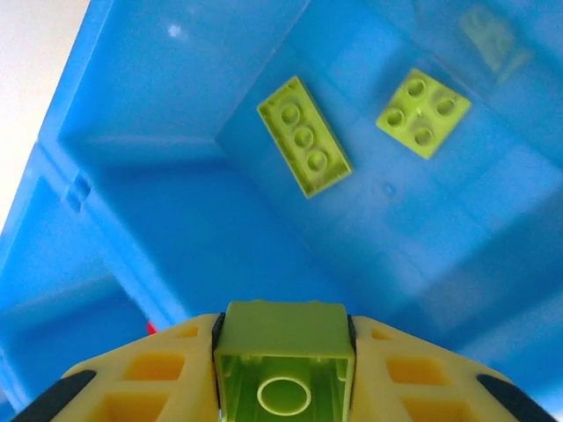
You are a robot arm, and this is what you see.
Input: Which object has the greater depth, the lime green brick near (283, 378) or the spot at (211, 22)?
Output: the spot at (211, 22)
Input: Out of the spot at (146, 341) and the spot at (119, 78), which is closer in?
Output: the spot at (146, 341)
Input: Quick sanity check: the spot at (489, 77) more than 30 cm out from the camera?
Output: no
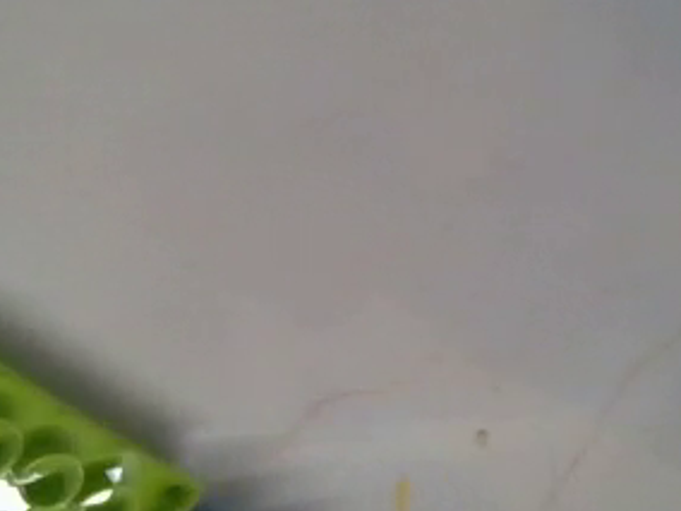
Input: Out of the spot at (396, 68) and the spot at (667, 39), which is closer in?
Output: the spot at (396, 68)
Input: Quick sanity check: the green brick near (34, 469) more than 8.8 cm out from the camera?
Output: yes
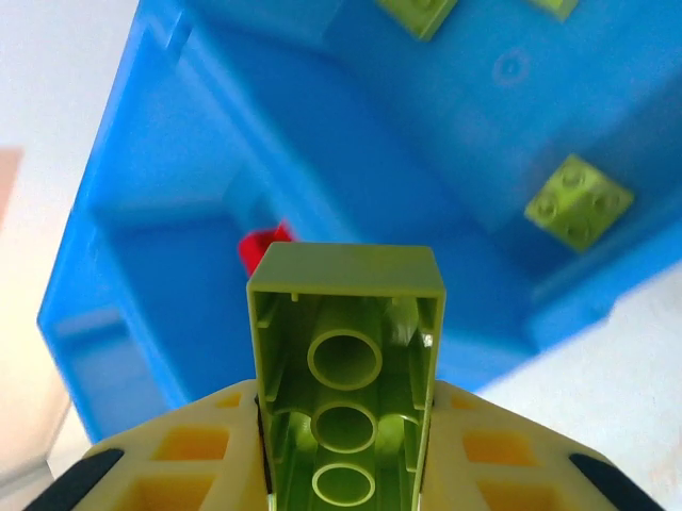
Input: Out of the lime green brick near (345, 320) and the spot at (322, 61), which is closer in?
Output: the lime green brick near (345, 320)
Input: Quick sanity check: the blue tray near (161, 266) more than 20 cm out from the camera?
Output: yes
